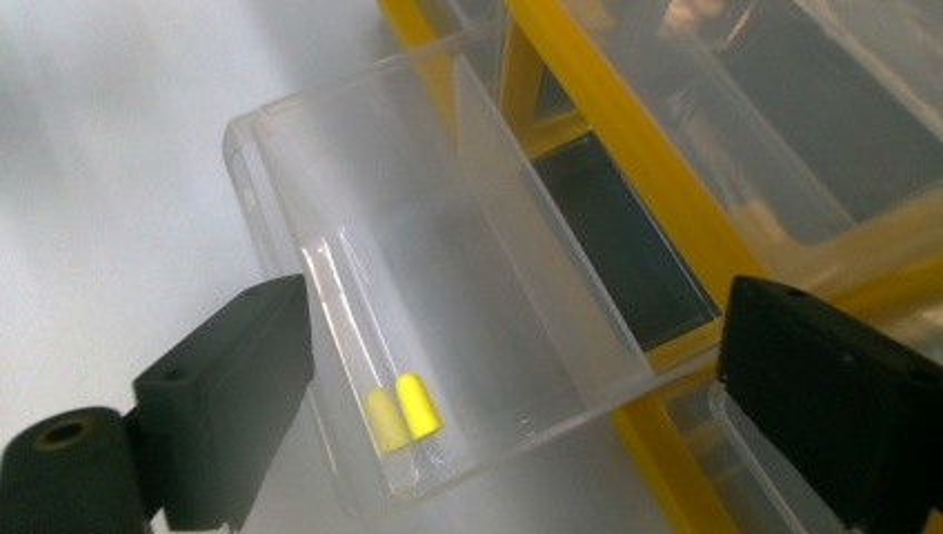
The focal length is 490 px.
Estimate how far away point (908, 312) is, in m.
0.079
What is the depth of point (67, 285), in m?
0.226
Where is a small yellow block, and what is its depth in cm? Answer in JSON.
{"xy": [421, 412], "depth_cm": 17.5}
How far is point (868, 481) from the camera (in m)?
0.063
